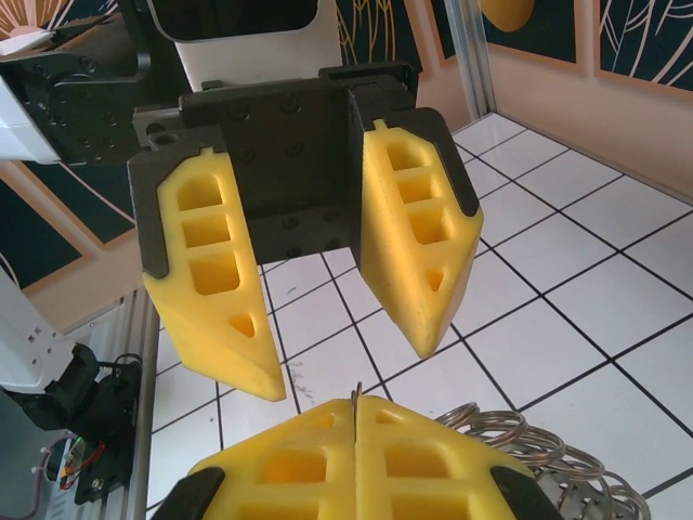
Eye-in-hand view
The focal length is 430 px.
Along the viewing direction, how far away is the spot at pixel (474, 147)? About 72.2 centimeters.
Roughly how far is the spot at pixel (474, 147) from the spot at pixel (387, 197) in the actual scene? The distance is about 66.5 centimeters.
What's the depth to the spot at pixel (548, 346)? Approximately 42.6 centimeters.
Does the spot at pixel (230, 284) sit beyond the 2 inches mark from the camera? Yes
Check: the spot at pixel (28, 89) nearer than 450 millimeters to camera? Yes
